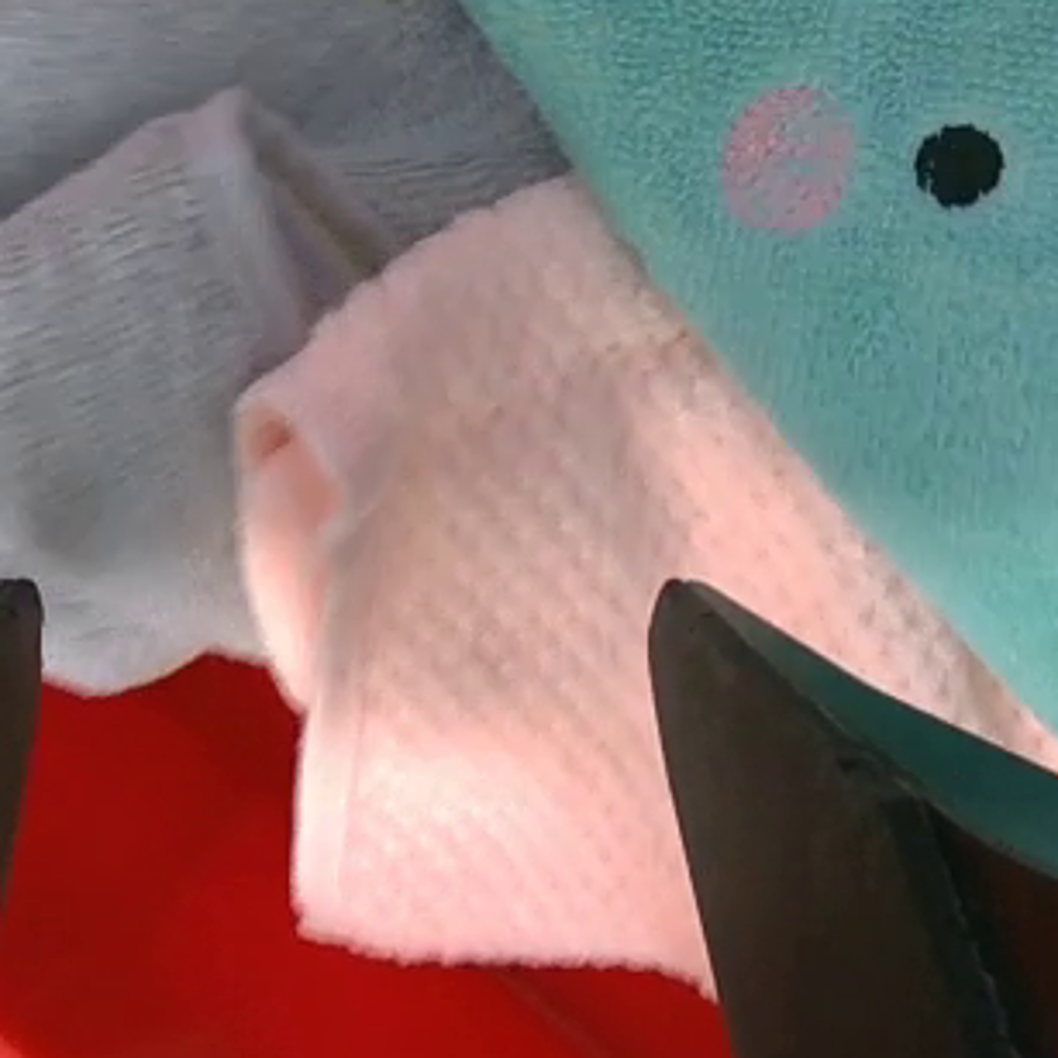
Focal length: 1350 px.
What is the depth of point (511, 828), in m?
0.18
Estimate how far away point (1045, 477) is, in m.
0.15
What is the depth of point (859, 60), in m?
0.14
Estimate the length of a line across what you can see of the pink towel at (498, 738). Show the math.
True size: about 9.1 cm
Edges: (300, 913), (805, 470)
Size in pixels = sqrt((805 - 300)^2 + (913 - 470)^2) = 672 px
